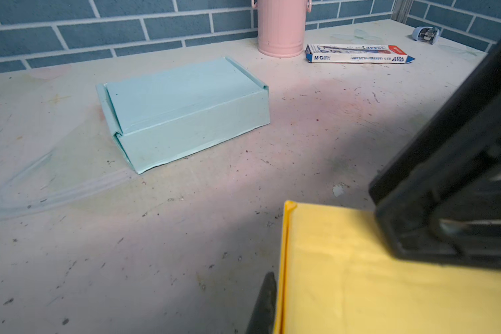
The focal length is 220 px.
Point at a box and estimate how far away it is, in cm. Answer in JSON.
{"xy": [176, 111], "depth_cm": 21.7}
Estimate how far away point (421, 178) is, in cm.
5.9
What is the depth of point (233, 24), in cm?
49.4
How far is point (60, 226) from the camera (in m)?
0.175
